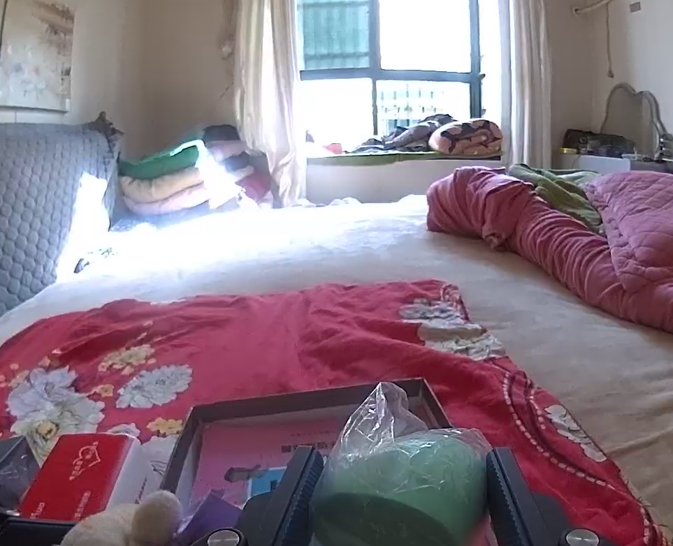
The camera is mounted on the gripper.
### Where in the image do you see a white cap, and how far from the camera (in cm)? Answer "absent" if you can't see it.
absent

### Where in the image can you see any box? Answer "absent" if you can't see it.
305,402

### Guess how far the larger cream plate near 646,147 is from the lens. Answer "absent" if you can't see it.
absent

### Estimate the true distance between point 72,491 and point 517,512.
25 cm

